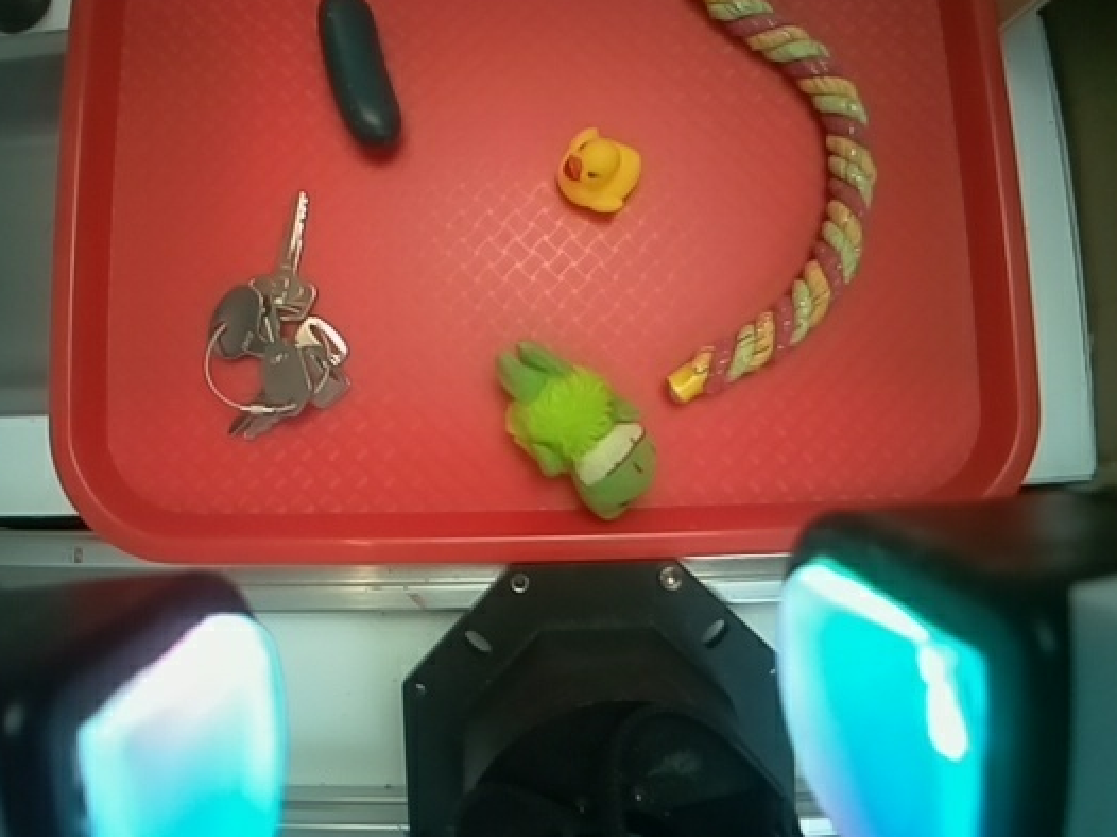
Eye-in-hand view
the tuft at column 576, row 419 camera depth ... 25 centimeters
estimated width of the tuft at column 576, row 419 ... 4 centimeters
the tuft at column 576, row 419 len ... 7 centimeters
